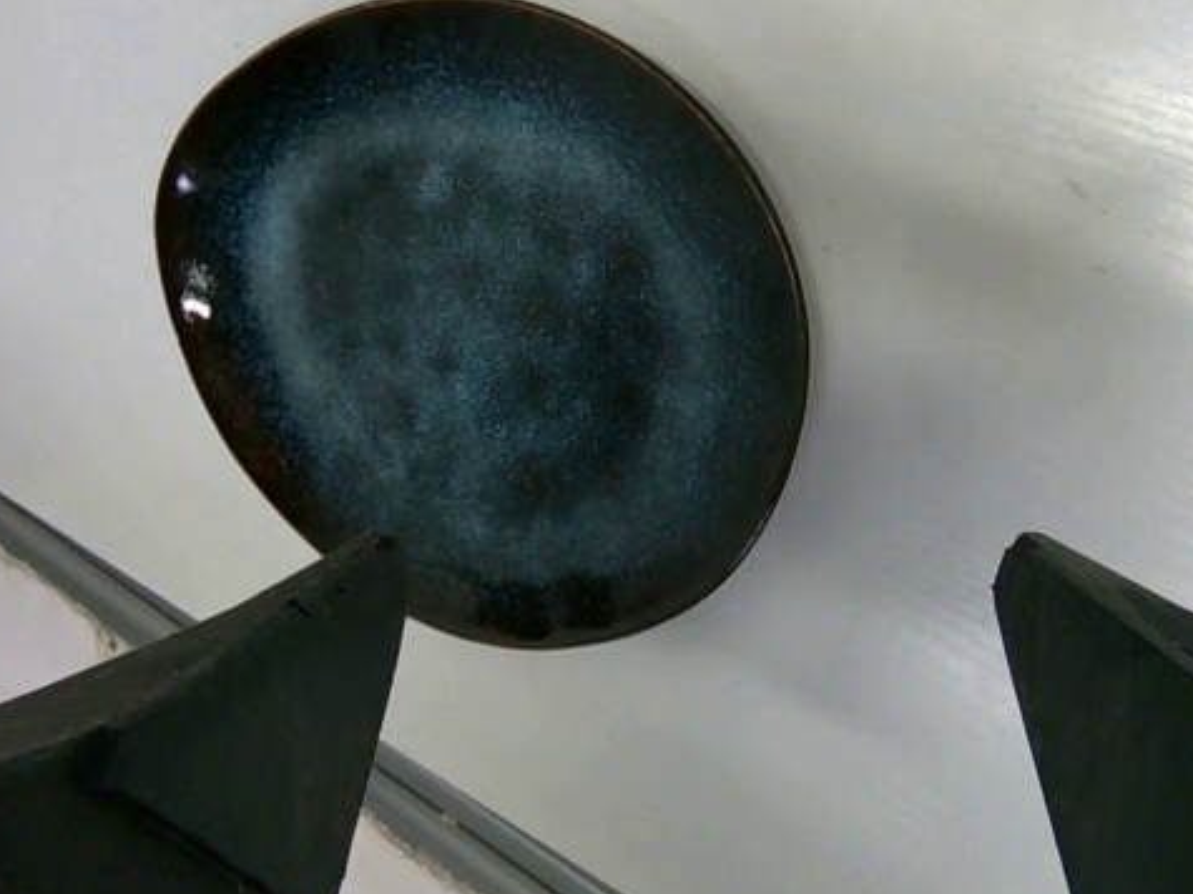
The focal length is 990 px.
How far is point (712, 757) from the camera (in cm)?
27.1
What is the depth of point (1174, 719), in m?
0.095
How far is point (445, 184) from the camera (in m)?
0.261
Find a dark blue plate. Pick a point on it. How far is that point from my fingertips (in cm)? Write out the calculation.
Where the fingertips would meet: pixel (700, 555), depth: about 14.9 cm
Dark blue plate: pixel (485, 292), depth: about 26.2 cm
Forward = object depth - fingertip depth = 26.2 - 14.9 = 11.3 cm
Right of the fingertips: about -5.9 cm
Down from the fingertips: about -5.3 cm
Straight-line distance = sqrt(forward^2 + right^2 + down^2) = sqrt(11.3^2 + (-5.9)^2 + (-5.3)^2) = 13.8 cm
